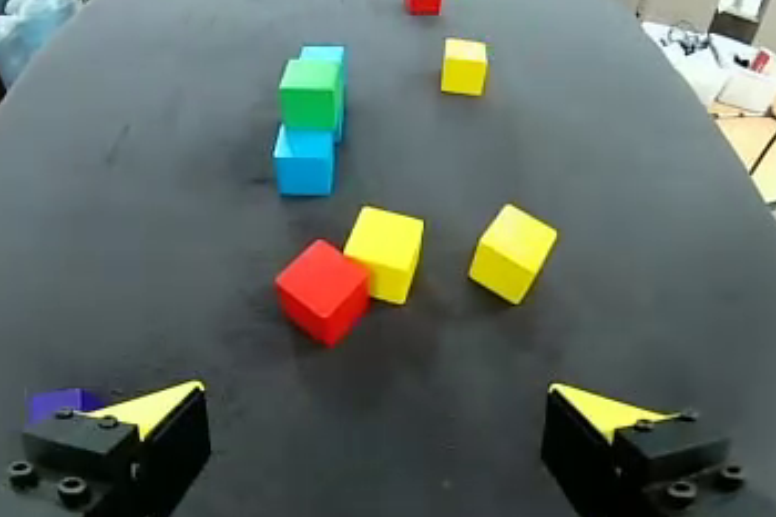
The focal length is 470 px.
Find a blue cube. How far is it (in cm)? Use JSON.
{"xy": [304, 160], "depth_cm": 24.8}
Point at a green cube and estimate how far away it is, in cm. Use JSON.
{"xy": [311, 89], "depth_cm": 23.8}
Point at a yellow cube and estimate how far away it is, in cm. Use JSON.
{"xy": [384, 242], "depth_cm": 21.1}
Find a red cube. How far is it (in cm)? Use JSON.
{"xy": [324, 294], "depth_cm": 19.4}
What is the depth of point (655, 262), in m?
0.240
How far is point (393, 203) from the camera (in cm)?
26.6
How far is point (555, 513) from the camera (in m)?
0.158
